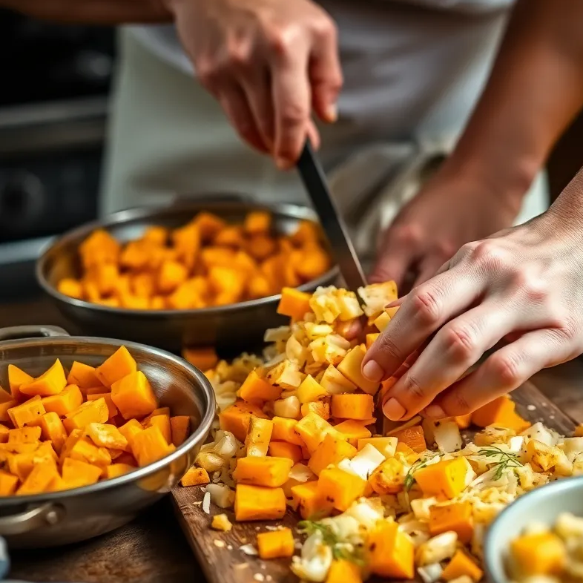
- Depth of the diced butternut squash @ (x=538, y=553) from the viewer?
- 2.7 ft
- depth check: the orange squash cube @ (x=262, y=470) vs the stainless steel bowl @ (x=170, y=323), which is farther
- the stainless steel bowl
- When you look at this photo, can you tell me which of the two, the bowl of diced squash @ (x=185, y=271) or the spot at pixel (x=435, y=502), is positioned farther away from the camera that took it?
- the bowl of diced squash @ (x=185, y=271)
